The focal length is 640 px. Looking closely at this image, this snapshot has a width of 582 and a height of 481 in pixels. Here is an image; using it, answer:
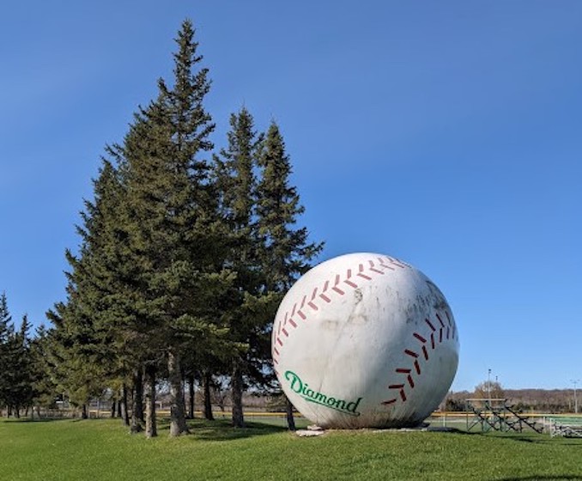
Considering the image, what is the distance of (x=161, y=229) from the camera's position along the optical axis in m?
24.0

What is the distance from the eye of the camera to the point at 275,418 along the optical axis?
5438 centimetres

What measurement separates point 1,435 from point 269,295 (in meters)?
22.2

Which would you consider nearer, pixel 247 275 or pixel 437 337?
pixel 437 337

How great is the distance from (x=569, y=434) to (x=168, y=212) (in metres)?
19.1

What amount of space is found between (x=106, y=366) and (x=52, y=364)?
2379cm

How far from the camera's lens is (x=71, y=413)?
7844 cm

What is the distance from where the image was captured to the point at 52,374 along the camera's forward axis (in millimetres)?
41531

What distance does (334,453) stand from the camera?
1393cm

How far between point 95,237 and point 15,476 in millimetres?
18347

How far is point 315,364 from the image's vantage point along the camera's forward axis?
15.5m

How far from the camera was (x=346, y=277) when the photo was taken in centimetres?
1605

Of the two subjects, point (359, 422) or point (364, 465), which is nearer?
point (364, 465)

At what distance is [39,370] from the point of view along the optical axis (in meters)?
55.8

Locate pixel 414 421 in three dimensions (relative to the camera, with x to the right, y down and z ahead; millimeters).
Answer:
(3179, 4663, 16406)

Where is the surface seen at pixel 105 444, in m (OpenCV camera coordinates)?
(-7.15, 7.85, 24.47)

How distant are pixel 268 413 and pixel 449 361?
156 feet

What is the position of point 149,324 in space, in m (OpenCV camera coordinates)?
(-5.02, 2.98, 22.62)

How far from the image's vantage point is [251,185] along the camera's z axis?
33562 millimetres

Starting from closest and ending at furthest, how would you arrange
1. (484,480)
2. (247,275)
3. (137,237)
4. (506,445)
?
1. (484,480)
2. (506,445)
3. (137,237)
4. (247,275)

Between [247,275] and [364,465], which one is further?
[247,275]

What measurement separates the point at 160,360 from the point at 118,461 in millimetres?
7853

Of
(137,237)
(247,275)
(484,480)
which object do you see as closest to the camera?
(484,480)
